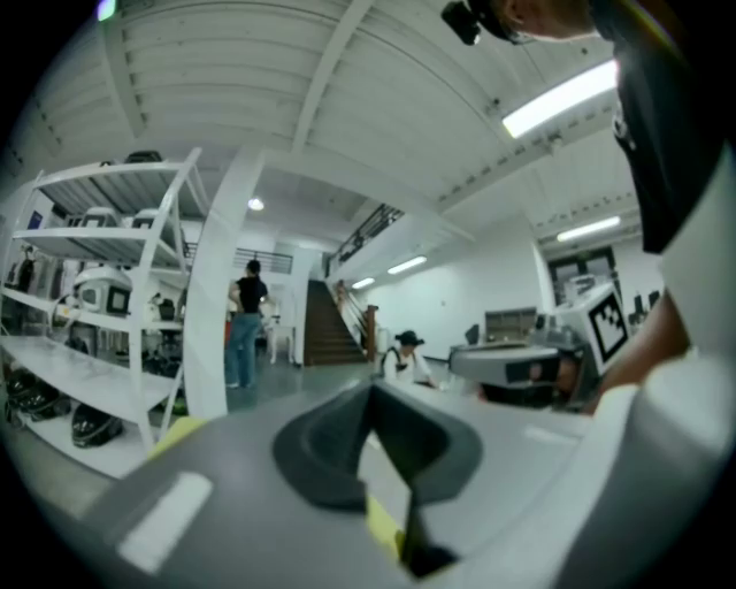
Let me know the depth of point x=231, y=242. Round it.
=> around 3 feet
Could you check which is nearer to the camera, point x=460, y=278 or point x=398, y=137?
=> point x=398, y=137
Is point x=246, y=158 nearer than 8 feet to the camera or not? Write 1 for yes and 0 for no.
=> 1
